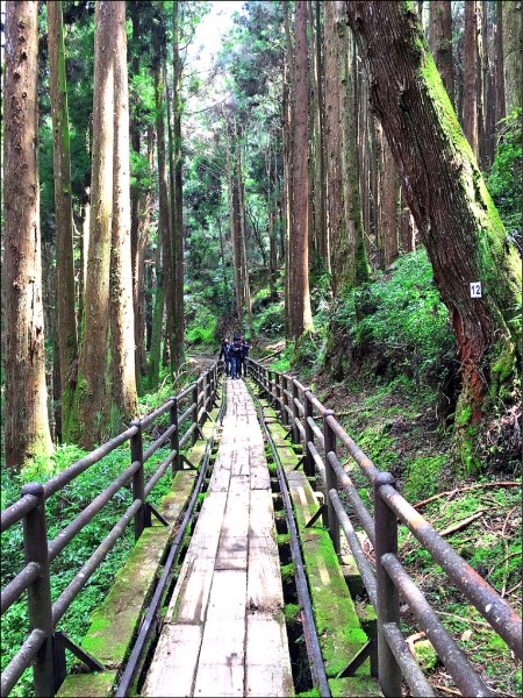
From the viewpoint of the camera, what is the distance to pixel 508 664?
3135mm

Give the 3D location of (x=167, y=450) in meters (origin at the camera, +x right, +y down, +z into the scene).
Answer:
(-1.56, 1.70, 9.63)

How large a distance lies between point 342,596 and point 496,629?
90.3 inches

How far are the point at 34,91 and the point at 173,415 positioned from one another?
5655 millimetres

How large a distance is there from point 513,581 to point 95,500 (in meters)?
2.70

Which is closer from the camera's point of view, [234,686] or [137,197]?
[234,686]

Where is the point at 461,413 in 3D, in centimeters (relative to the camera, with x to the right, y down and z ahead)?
(185, 60, 534)

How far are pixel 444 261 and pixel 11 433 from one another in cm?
691

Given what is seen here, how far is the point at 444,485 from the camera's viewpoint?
5.27 metres

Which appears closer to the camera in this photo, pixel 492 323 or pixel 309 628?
pixel 309 628

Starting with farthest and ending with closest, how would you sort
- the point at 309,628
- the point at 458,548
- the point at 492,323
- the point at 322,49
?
the point at 322,49
the point at 492,323
the point at 458,548
the point at 309,628

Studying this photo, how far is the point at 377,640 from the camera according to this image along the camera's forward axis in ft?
9.35

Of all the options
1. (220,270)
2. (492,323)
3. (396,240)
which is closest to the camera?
(492,323)

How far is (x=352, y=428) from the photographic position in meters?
8.59

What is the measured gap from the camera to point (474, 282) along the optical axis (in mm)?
5125

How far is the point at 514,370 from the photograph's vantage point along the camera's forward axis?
4867 mm

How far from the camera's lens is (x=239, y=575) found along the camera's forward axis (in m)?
4.18

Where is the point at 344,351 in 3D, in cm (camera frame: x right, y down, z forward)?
(170, 6, 1178)

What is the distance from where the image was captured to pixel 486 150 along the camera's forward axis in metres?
23.1

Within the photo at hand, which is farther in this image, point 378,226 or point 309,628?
point 378,226

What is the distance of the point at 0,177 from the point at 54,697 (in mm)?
9361

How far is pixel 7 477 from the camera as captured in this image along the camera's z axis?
8516mm

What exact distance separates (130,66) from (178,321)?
30.1ft
